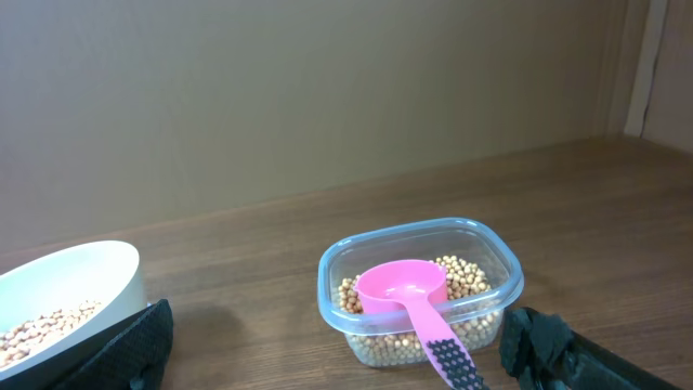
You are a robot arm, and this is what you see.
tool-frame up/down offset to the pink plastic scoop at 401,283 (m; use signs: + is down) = 0.13
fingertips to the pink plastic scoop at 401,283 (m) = 0.23
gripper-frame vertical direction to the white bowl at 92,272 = down
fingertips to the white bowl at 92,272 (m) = 0.38
